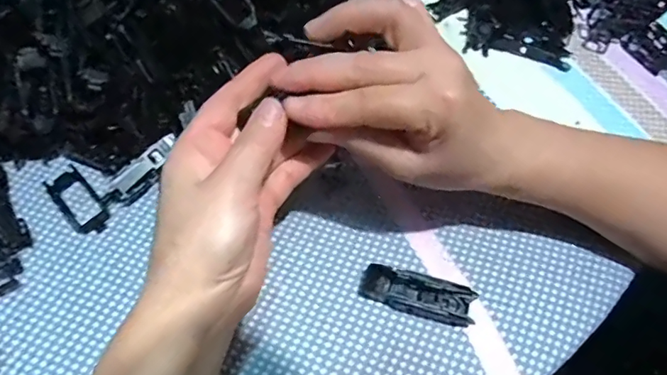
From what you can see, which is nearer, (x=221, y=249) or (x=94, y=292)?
(x=221, y=249)

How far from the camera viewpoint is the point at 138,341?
199 mm

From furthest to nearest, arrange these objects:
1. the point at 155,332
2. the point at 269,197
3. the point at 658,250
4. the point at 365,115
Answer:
the point at 658,250, the point at 269,197, the point at 365,115, the point at 155,332

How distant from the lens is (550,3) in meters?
0.418

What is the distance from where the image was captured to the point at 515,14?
42.1cm

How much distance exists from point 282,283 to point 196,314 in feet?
0.341

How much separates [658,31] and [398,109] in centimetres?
33.2

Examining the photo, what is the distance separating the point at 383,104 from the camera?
232 millimetres

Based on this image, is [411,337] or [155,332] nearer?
[155,332]

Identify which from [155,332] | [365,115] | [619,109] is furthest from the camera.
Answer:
[619,109]

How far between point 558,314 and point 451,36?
0.243m

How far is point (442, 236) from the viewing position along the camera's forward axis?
0.328 metres

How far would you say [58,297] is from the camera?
29.8cm

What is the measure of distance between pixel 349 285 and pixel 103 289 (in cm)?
14.9

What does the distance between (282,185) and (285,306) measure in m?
0.077

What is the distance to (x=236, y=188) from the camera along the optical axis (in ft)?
0.711

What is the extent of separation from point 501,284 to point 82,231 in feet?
0.876

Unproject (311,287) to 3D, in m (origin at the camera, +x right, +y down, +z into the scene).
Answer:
(-0.014, 0.062, 0.308)

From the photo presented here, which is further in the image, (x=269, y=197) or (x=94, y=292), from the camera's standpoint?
(x=94, y=292)

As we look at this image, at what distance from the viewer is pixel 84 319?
0.294 meters

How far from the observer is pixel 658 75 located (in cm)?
41.3

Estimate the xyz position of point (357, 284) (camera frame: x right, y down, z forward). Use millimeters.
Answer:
(15, 60, 310)

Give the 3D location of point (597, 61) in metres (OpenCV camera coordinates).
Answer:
(0.219, -0.105, 0.415)
